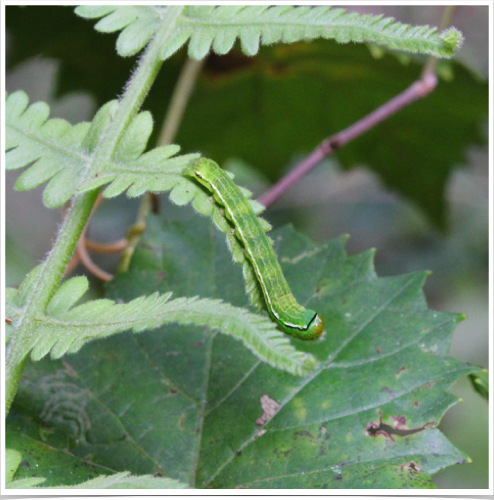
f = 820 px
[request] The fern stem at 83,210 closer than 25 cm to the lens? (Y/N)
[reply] Y
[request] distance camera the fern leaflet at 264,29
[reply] 11.3 cm from the camera.
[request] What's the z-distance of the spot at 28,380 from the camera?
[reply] Roughly 12.2 cm from the viewpoint.
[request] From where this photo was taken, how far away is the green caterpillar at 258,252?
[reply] About 11.1 cm from the camera.
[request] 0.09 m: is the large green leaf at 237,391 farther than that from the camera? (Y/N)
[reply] Y
